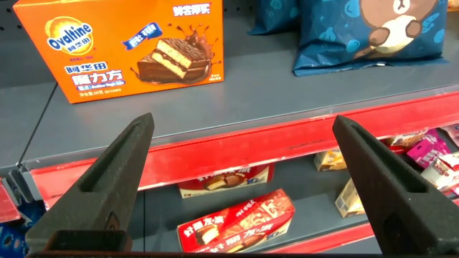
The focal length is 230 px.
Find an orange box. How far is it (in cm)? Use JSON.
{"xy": [122, 50], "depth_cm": 23.9}
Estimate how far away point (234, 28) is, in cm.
41.9
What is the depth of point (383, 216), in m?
0.08
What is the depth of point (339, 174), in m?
0.70
